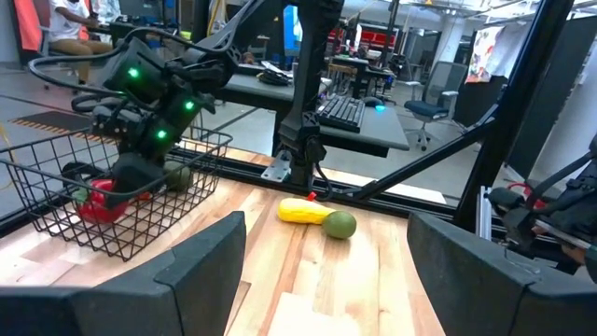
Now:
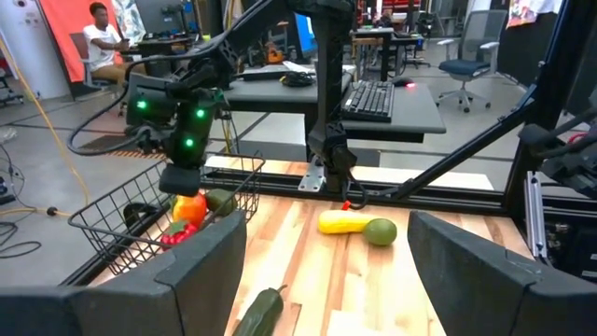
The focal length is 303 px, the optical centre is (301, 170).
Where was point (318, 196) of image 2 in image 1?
[281, 187]
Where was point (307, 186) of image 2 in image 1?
[270, 175]
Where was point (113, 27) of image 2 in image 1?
[84, 2]
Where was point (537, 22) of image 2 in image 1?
[490, 83]
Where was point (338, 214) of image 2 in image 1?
[300, 202]
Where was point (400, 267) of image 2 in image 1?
[356, 260]
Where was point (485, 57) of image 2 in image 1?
[445, 103]
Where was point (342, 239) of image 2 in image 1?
[300, 228]
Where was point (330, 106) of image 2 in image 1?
[308, 96]
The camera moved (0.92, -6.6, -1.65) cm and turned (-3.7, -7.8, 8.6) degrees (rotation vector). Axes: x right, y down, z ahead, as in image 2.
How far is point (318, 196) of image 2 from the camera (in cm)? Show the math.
Same point in image 1: (281, 187)
Lens distortion: small
With the camera's turn undone = (281, 187) rotated by (3.7, 7.8, -8.6) degrees = (323, 167)
Disparity in y = 167 − 196 = -29 px
Pixels from centre = 167 − 170 = -3 px
Depth = (focal length × move down − pixels from centre × move ahead) ÷ disparity = (303 × (-6.6) − (-3) × (-1.65)) ÷ (-29) = (-1999.8 − 4.95) ÷ (-29) = -2004.75 ÷ (-29) = 69.1 cm
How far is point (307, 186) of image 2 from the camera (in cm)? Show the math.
Same point in image 1: (270, 175)
Lens distortion: small
With the camera's turn undone = (270, 175) rotated by (3.7, 7.8, -8.6) degrees = (311, 157)
Disparity in y = 157 − 186 = -29 px
Pixels from centre = 157 − 170 = -13 px
Depth = (focal length × move down − pixels from centre × move ahead) ÷ disparity = (303 × (-6.6) − (-13) × (-1.65)) ÷ (-29) = (-1999.8 − 21.45) ÷ (-29) = -2021.25 ÷ (-29) = 69.7 cm
